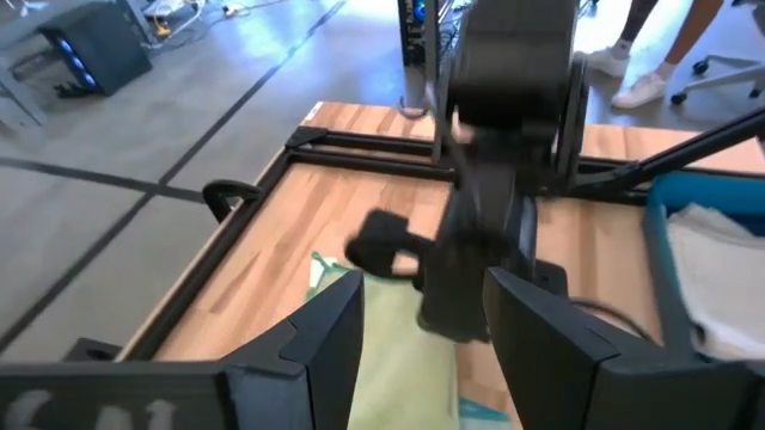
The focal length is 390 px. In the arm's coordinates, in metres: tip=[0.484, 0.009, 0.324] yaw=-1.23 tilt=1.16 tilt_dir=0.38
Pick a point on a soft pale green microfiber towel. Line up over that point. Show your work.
Soft pale green microfiber towel: at (401, 354)
Going straight down, the gripper lands: below the image
Offset right in the image ≈ -0.025 m
Offset up in the image ≈ 0.142 m
Image right, in the arm's axes = (cos(yaw), sin(yaw)) = (cos(-1.23), sin(-1.23)) = (0.334, -0.942)
Image up, in the arm's axes = (-sin(yaw), cos(yaw)) = (0.942, 0.334)
Move = offset right · image right + offset up · image up = -0.025 · (0.334, -0.942) + 0.142 · (0.942, 0.334) = (0.125, 0.071) m
New position = tip + move = (0.484, 0.009) + (0.125, 0.071) = (0.609, 0.080) m
Length of the move = √(0.125² + 0.071²) = 0.144 m
Already lined up (within 0.02 m)? 0.144 ≥ 0.02, so no
